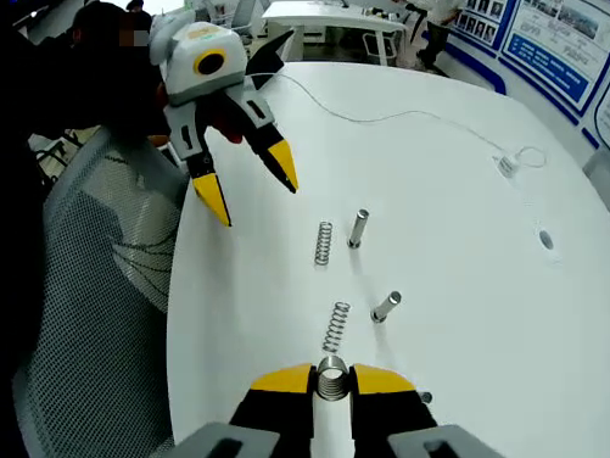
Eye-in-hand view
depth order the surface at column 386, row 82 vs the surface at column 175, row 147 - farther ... The surface at column 386, row 82
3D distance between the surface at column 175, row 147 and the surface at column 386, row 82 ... 62.4 centimetres
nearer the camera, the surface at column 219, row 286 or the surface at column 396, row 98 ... The surface at column 219, row 286
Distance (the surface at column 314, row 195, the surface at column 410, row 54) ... 241.6 centimetres
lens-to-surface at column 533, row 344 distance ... 21.3 centimetres
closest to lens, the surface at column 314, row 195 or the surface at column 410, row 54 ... The surface at column 314, row 195
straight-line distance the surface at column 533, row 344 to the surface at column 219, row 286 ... 41.2 centimetres
